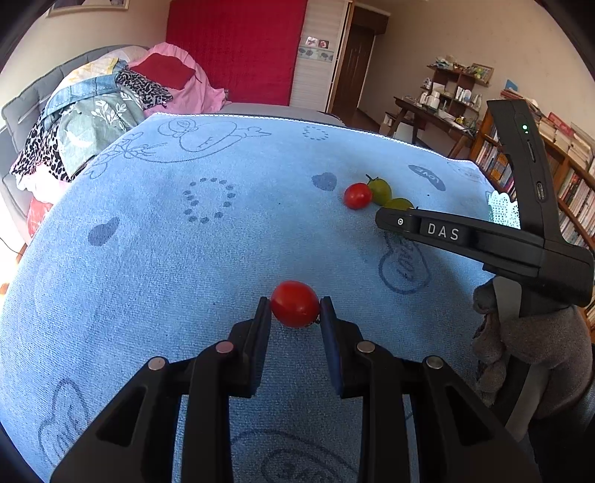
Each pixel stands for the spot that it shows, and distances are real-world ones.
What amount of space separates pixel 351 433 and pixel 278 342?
0.072 m

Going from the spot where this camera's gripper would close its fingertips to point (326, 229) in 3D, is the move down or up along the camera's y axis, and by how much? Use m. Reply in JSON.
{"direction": "up", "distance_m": 0.049}

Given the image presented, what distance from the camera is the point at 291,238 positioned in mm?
182

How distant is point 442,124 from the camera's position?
136.3 centimetres

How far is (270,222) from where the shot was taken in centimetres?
19.0

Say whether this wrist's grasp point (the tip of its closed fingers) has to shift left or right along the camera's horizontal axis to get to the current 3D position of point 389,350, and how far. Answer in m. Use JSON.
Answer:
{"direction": "right", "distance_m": 0.064}

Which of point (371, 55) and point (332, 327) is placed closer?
point (332, 327)

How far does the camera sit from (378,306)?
15.5 cm

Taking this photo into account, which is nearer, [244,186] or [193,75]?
[244,186]

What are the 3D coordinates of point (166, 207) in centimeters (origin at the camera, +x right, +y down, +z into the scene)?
(-11.5, -3.4, 18.0)

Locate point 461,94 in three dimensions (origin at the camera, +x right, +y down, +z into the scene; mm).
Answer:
(1532, -1393, 1327)

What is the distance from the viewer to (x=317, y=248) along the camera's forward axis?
0.596 ft

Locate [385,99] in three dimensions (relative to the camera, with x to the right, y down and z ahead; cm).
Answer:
(158.9, -259.1, 321.9)

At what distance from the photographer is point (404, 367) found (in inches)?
2.70

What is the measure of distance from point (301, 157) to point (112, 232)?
0.233 m

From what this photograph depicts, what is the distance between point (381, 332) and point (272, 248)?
3.95 inches

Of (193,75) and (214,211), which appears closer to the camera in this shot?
(214,211)

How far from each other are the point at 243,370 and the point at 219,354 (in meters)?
0.010

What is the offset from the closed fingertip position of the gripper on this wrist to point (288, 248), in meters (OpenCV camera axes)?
(-0.005, -0.033, 0.044)

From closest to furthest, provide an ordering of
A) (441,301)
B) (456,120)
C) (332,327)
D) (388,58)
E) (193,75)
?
(332,327), (441,301), (193,75), (456,120), (388,58)

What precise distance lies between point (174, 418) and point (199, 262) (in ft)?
0.366

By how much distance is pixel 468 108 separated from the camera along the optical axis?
144.5cm

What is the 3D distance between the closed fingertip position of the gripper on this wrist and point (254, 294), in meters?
0.029

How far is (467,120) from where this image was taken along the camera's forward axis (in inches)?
58.38

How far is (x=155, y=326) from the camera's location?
11.4 centimetres

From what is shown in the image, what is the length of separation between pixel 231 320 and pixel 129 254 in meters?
0.096

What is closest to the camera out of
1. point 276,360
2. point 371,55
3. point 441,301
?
point 276,360
